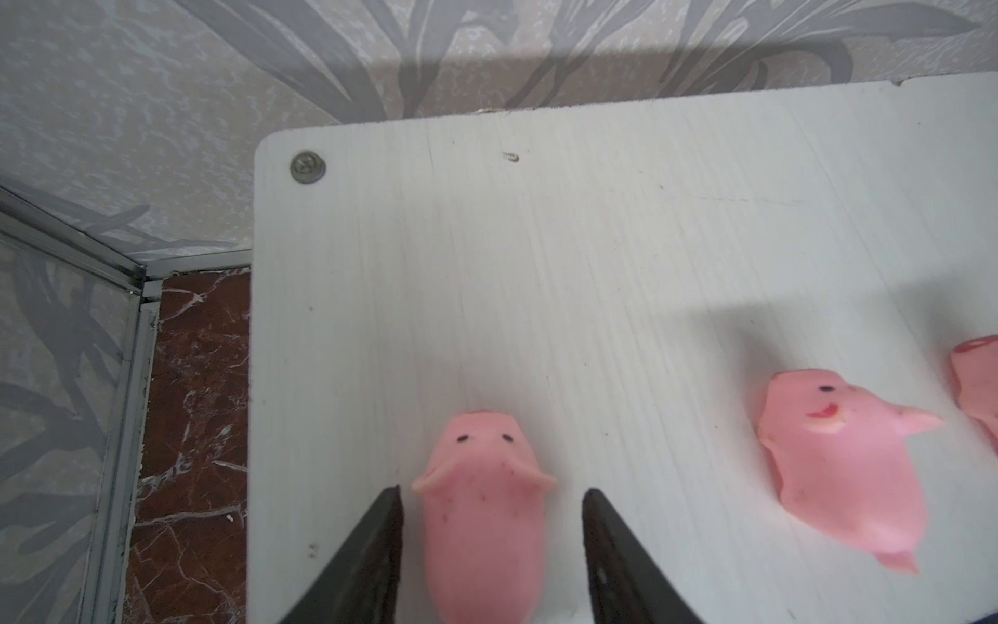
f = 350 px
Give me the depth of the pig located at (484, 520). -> About 79 millimetres
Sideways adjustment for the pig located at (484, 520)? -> 2 millimetres left
